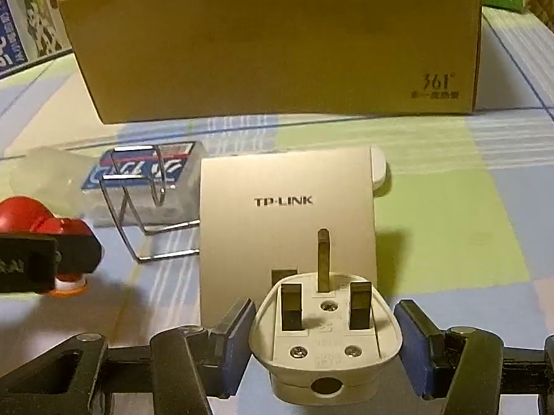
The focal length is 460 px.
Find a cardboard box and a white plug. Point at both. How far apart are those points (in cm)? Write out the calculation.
Cardboard box: pixel (342, 13), depth ≈ 29.9 cm
White plug: pixel (324, 333), depth ≈ 12.6 cm
Offset in the image plane ≈ 16.6 cm
Depth offset = 29.9 − 12.6 = 17.3 cm
Distance = √(offset in the image plane² + depth offset²) = √(16.6² + 17.3²) = 24.0 cm
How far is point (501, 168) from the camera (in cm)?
29.4
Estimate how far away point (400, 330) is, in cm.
12.5
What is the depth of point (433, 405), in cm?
18.0
